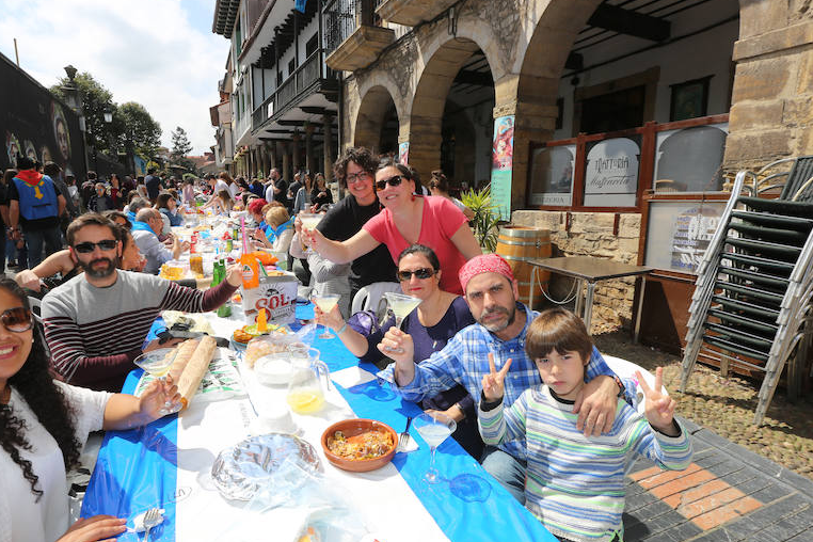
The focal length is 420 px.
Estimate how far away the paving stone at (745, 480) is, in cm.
279.9
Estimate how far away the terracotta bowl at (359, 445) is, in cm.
158.3
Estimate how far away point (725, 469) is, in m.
2.91
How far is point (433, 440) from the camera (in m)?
1.45
